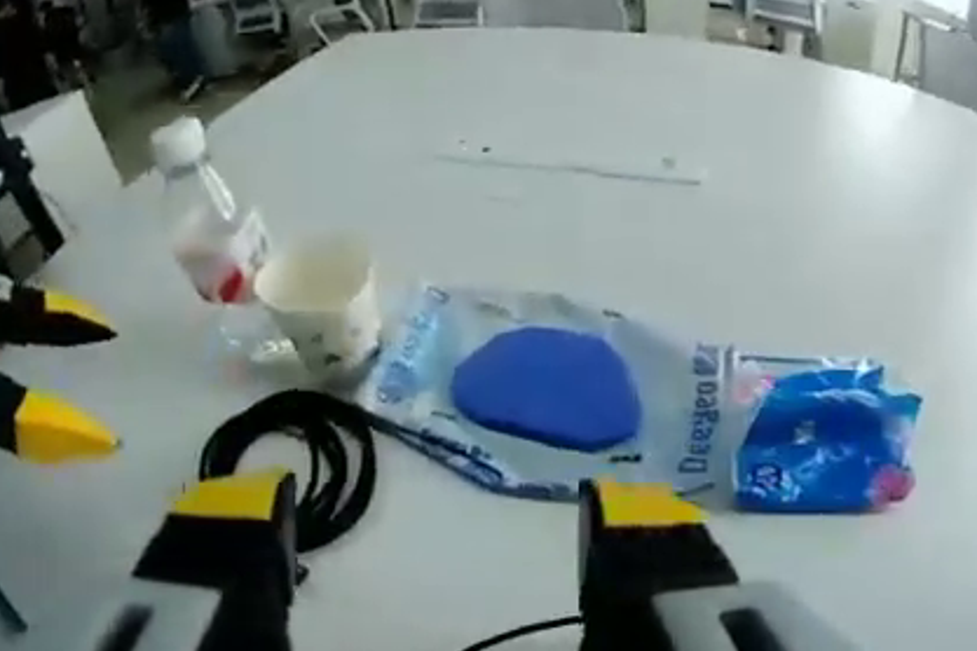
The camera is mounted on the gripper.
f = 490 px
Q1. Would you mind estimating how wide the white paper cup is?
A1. Side to side, the width of the white paper cup is about 6.1 cm.

